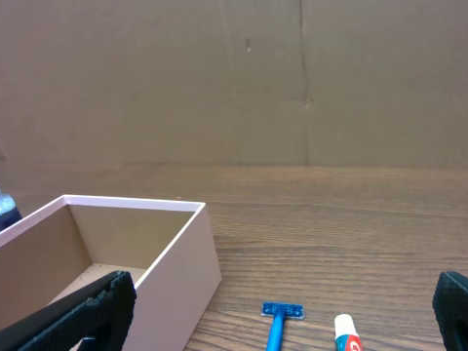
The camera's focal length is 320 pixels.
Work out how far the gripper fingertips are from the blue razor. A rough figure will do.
9 inches.
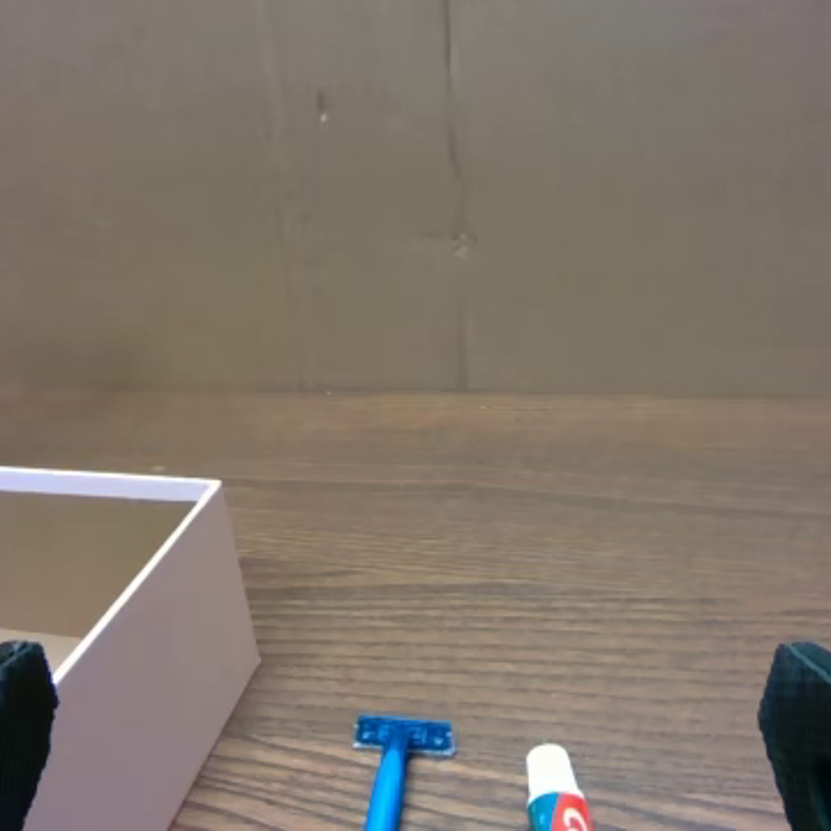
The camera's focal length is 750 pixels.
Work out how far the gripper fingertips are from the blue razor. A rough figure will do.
9 inches.
